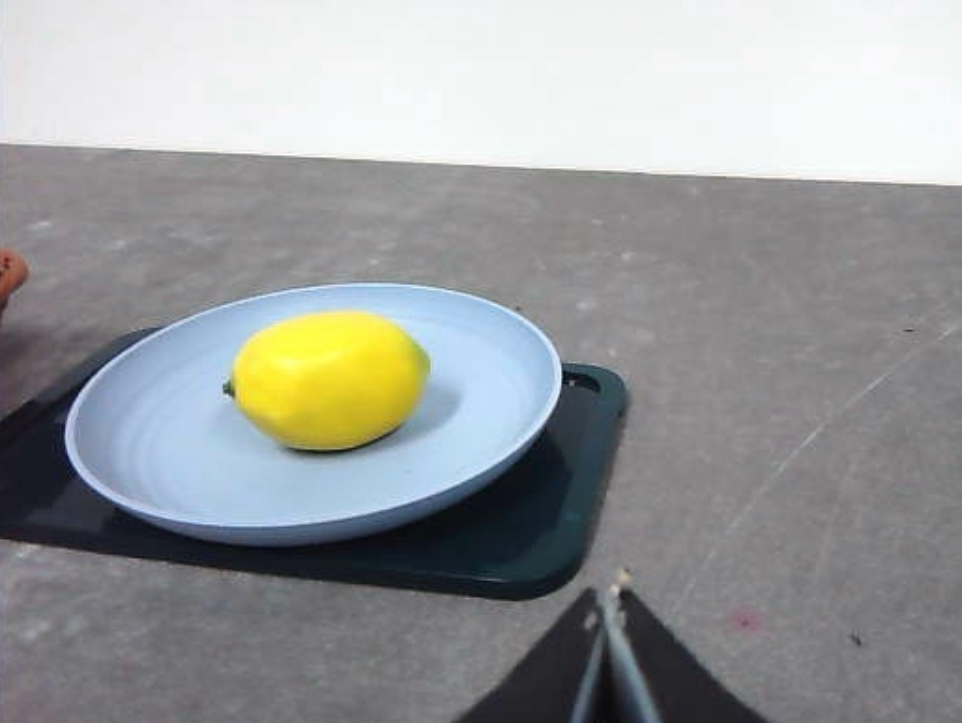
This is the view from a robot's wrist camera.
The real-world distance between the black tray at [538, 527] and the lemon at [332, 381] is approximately 9.7cm.
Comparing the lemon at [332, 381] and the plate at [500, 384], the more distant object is the plate.
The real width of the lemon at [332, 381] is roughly 7.6cm.
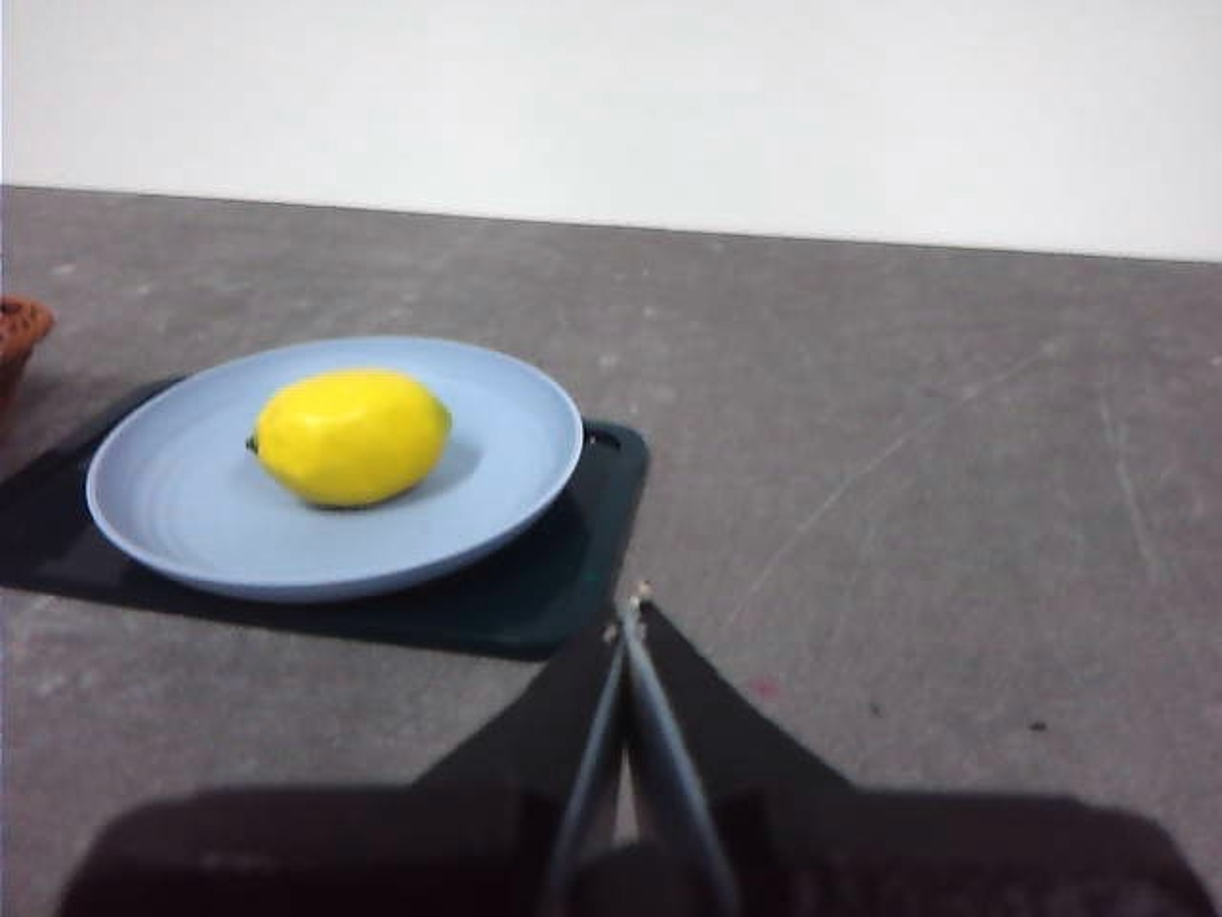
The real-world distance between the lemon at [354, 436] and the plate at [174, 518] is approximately 8.6cm.
